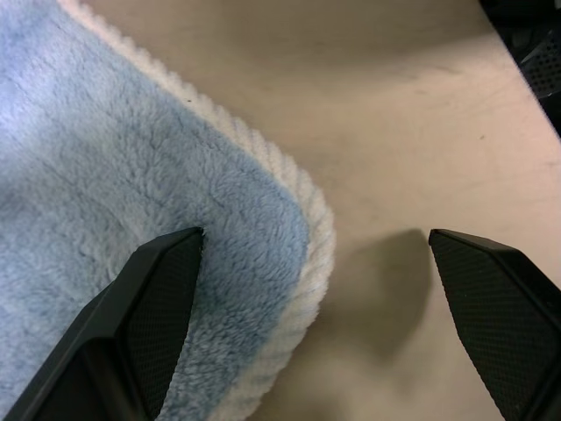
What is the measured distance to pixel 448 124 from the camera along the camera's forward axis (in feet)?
0.379

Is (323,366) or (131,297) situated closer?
(131,297)

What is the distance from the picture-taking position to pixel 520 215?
11.1cm

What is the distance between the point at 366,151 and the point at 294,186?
29 millimetres

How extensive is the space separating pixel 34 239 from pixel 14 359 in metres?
0.031

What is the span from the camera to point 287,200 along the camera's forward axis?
0.326 ft

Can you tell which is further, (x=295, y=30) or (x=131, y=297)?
(x=295, y=30)

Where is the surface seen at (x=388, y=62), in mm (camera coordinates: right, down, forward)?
(37, -51, 118)

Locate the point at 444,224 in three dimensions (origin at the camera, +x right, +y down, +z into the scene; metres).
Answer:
(0.052, 0.004, 0.110)

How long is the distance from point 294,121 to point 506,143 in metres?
0.072

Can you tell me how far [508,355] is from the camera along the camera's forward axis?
68mm

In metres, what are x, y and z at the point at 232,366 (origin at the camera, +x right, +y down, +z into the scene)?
(-0.012, 0.039, 0.088)

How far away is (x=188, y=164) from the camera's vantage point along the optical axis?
0.326 feet

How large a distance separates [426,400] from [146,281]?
8.5 cm

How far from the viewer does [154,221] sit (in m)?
0.097

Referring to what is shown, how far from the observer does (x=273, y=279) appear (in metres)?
0.094

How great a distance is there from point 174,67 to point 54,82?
0.037m

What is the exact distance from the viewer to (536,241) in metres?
0.109

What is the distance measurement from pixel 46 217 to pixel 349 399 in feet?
0.324

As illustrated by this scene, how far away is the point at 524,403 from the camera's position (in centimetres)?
6.4

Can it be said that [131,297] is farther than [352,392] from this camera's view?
No
